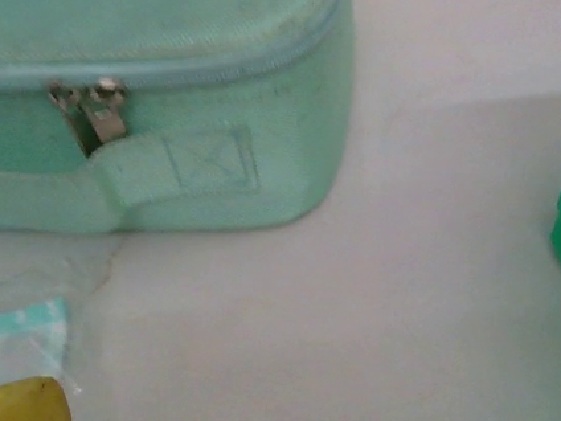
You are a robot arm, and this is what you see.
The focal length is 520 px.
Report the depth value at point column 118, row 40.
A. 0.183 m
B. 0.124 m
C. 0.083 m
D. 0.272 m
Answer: A
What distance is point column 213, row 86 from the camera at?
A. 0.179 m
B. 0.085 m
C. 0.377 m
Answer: A
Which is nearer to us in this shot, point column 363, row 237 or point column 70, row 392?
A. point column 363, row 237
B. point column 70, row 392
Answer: B
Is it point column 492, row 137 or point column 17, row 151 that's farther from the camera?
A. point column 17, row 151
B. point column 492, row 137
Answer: B
